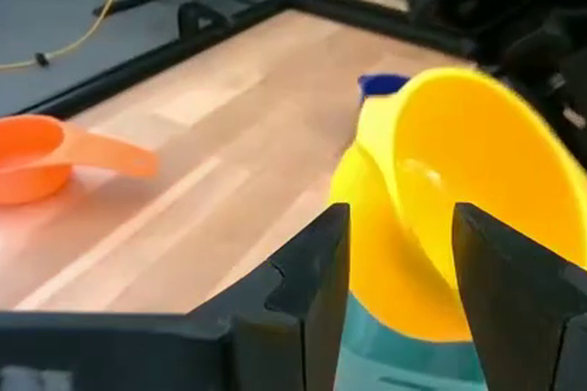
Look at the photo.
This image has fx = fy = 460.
<question>Horizontally, relative to the teal basket at (389, 361), is the orange cup left or right in the picture?</question>
<answer>left</answer>
<question>Imagine the robot picked up the teal basket at (389, 361) and placed it at the orange cup. Would it have moved the object closer to the camera or farther from the camera?</question>
<answer>farther</answer>
<question>As seen in this image, should the gripper go up or down to move away from the teal basket at (389, 361)?</question>
<answer>up</answer>
<question>On screen, is the teal basket at (389, 361) positioned down or up compared with the orange cup?</question>
<answer>down</answer>
